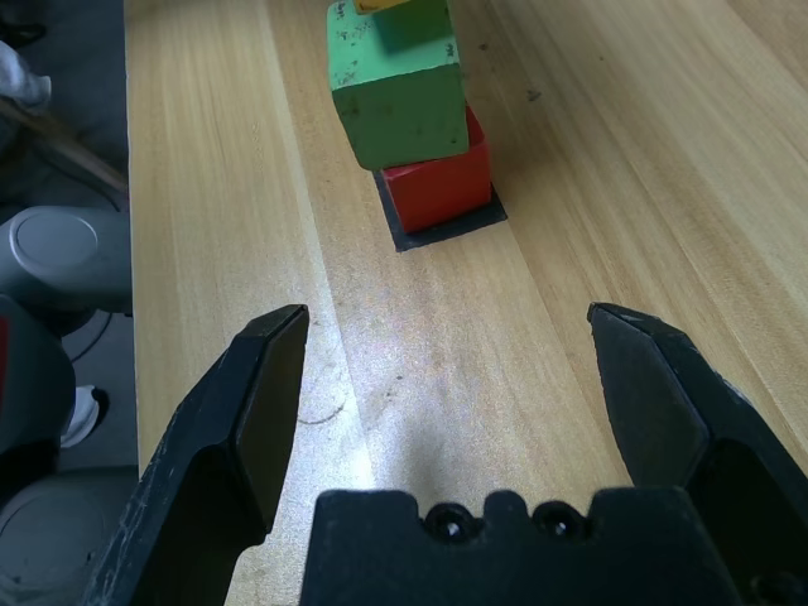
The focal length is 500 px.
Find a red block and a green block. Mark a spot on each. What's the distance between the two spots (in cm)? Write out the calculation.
Red block: pixel (433, 192), depth ≈ 19.3 cm
Green block: pixel (394, 59), depth ≈ 14.6 cm
Offset in the image plane ≈ 3.3 cm
Depth offset = 19.3 - 14.6 = 4.7 cm
Distance = √(offset in the image plane² + depth offset²) = √(3.3² + 4.7²) = 5.7 cm
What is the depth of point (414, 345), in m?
0.193
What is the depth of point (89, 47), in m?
1.595
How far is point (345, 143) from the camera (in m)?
0.241
